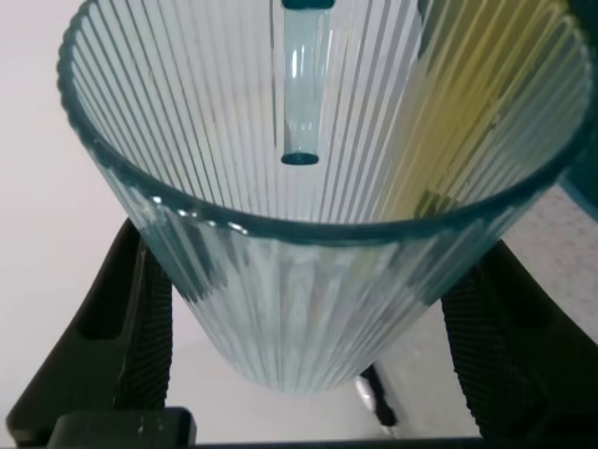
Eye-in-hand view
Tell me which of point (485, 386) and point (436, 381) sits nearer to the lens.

point (485, 386)

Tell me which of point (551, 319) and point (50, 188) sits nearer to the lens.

point (551, 319)

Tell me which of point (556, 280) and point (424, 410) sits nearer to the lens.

point (556, 280)

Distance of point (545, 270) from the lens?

around 0.322 m

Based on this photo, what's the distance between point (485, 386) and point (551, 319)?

around 0.020 m

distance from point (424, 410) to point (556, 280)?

around 0.494 m

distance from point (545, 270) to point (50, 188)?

around 0.524 m

